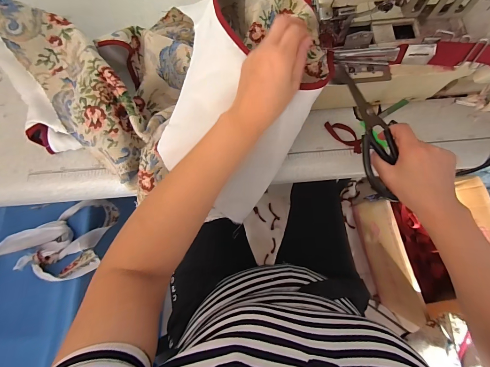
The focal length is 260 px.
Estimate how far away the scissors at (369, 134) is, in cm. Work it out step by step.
Edges: (342, 63), (385, 198)
Physical size across the line of sight ≈ 18.5 cm
Apparent size = √((385 - 342)² + (198 - 63)²) = 142 px
Distance = focal length × physical size / apparent size = 260 × 18.5 / 142 = 33.9 cm
